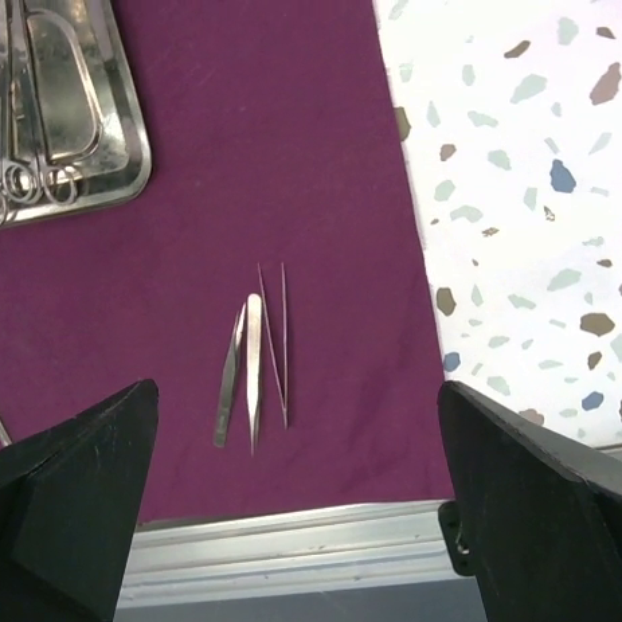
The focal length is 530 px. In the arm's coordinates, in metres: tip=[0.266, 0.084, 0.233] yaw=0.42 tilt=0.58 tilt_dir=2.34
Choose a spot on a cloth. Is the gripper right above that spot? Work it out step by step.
Cloth: pixel (266, 97)
Where the gripper would land: (373, 249)
Offset right in the image ~ -0.070 m
Offset up in the image ~ 0.095 m
Image right, in the arm's axes = (cos(yaw), sin(yaw)) = (cos(0.42), sin(0.42)) = (0.913, 0.408)
Image up, in the arm's axes = (-sin(yaw), cos(yaw)) = (-0.408, 0.913)
Move = offset right * image right + offset up * image up = -0.070 * (0.913, 0.408) + 0.095 * (-0.408, 0.913) = (-0.103, 0.058) m
New position = tip + move = (0.266, 0.084) + (-0.103, 0.058) = (0.163, 0.142) m
Length of the move = sqrt((-0.103)**2 + 0.058**2) = 0.118 m
Lined up (within 0.02 m)? 0.118 >= 0.02, so no
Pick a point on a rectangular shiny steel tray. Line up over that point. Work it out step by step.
Rectangular shiny steel tray: pixel (90, 104)
Where the gripper would land: (373, 249)
Offset right in the image ~ -0.194 m
Offset up in the image ~ 0.093 m
Image right, in the arm's axes = (cos(yaw), sin(yaw)) = (cos(0.42), sin(0.42)) = (0.913, 0.408)
Image up, in the arm's axes = (-sin(yaw), cos(yaw)) = (-0.408, 0.913)
Move = offset right * image right + offset up * image up = -0.194 * (0.913, 0.408) + 0.093 * (-0.408, 0.913) = (-0.215, 0.006) m
New position = tip + move = (0.266, 0.084) + (-0.215, 0.006) = (0.051, 0.090) m
Length of the move = sqrt((-0.215)**2 + 0.006**2) = 0.215 m
Lined up already (within 0.02 m)? 0.215 >= 0.02, so no
